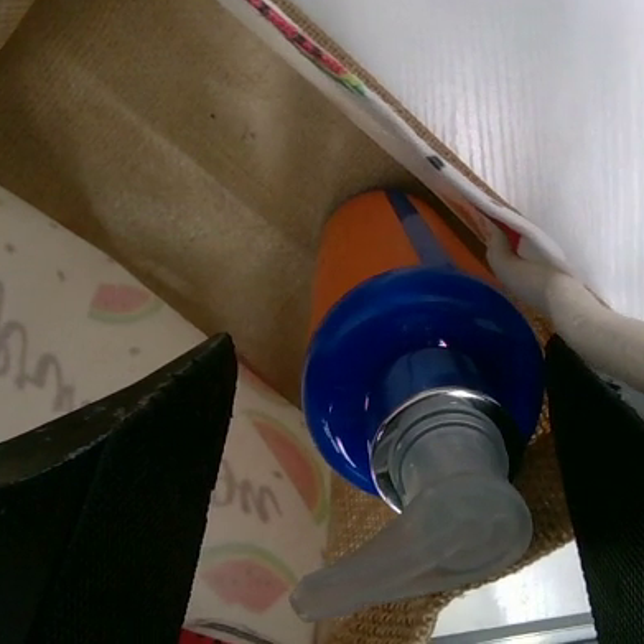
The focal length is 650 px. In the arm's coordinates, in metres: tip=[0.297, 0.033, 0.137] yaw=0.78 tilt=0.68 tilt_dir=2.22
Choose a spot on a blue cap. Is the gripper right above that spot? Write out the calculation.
Blue cap: pixel (429, 331)
Where the gripper would land: (387, 341)
Gap right in the image ≈ 0.007 m
Gap up in the image ≈ 0.007 m
Image right, in the arm's axes = (cos(yaw), sin(yaw)) = (cos(0.78), sin(0.78)) = (0.711, 0.703)
Image up, in the arm's axes = (-sin(yaw), cos(yaw)) = (-0.703, 0.711)
Move = gap right × image right + gap up × image up = 0.007 × (0.711, 0.703) + 0.007 × (-0.703, 0.711) = (0.000, 0.010) m
Target = tip + move = (0.297, 0.033) + (0.000, 0.010) = (0.297, 0.043) m
Distance to move = √(0.000² + 0.010²) = 0.010 m
Lined up (within 0.02 m)? 0.010 < 0.02, so yes
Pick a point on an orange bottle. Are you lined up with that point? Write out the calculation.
Orange bottle: pixel (371, 257)
Where the gripper would land: (387, 341)
Gap right in the image ≈ -0.001 m
Gap up in the image ≈ 0.014 m
Image right, in the arm's axes = (cos(yaw), sin(yaw)) = (cos(0.78), sin(0.78)) = (0.711, 0.703)
Image up, in the arm's axes = (-sin(yaw), cos(yaw)) = (-0.703, 0.711)
Move = gap right × image right + gap up × image up = -0.001 × (0.711, 0.703) + 0.014 × (-0.703, 0.711) = (-0.011, 0.009) m
Target = tip + move = (0.297, 0.033) + (-0.011, 0.009) = (0.286, 0.042) m
Distance to move = √((-0.011)² + 0.009²) = 0.014 m
Lined up (within 0.02 m)? 0.014 < 0.02, so yes
